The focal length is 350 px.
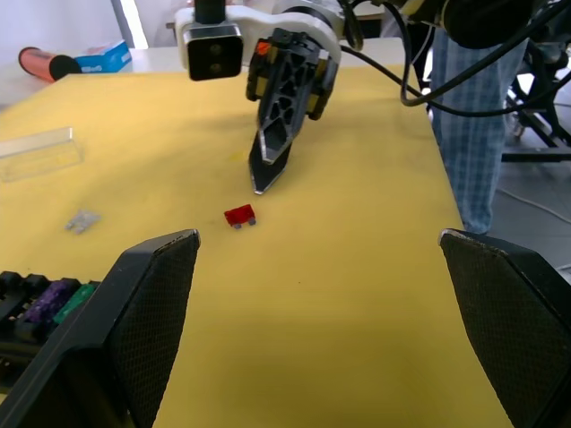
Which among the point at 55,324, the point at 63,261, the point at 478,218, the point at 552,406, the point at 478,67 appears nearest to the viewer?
the point at 552,406

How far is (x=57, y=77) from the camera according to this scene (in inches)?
22.15

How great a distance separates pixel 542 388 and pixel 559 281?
0.78 inches

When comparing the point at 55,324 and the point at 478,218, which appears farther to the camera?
the point at 478,218

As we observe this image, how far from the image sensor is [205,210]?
24.6 centimetres

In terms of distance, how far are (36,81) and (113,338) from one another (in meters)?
0.714

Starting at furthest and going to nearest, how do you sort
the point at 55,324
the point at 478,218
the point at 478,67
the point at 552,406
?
the point at 478,218
the point at 478,67
the point at 55,324
the point at 552,406

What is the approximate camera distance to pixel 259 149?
250mm

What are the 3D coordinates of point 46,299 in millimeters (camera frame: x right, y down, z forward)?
(-104, 37, 151)

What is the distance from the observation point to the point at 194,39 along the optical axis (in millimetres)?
244

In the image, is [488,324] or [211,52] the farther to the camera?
[211,52]

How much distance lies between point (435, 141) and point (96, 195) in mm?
282

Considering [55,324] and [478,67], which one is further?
[478,67]

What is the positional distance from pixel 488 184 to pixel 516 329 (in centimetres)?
108.5

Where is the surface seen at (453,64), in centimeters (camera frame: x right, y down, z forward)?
(38.7, -34.5, 80.6)

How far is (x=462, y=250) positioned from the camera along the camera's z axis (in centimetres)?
9.0

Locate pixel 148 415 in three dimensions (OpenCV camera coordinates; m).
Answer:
(-0.026, 0.038, 0.067)

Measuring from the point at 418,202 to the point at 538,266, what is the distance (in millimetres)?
171

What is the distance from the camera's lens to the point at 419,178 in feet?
0.852

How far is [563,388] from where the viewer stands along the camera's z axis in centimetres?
5.9

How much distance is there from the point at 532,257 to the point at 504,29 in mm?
271

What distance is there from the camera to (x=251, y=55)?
273 mm

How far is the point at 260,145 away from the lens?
0.765 feet
